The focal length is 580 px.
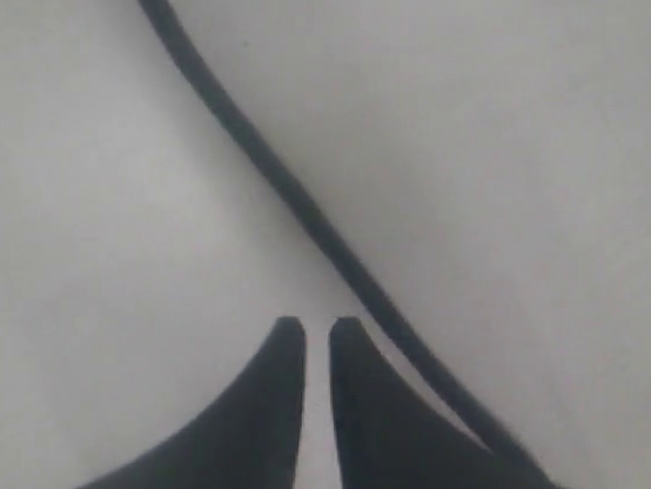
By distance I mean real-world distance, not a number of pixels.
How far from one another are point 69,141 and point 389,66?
10.0cm

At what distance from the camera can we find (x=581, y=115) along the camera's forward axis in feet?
0.611

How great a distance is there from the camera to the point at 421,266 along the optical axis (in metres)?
0.187

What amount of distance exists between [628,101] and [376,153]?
3.29 inches

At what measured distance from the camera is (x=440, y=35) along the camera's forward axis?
0.178 m

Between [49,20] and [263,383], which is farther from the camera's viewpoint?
[49,20]

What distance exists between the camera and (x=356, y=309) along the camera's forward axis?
0.187 m

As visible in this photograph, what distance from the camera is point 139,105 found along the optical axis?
0.174 meters

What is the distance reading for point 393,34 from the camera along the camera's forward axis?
177 mm

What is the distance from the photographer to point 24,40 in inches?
6.70

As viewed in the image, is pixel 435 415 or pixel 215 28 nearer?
pixel 435 415

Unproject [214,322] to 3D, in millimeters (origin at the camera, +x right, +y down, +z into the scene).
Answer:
(-35, 24, 183)

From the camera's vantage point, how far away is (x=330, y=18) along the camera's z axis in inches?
6.89

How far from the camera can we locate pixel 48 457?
7.25 inches

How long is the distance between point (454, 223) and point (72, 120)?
0.401 feet

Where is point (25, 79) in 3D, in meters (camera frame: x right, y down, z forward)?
(-0.089, -0.049, 0.171)

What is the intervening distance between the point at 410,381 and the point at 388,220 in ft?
0.175

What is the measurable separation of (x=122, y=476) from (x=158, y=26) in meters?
0.143

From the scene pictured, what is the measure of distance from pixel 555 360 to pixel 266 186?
4.39 inches

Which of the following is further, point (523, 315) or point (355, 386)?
point (523, 315)

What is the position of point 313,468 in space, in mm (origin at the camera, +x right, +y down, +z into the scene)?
(-4, 72, 192)
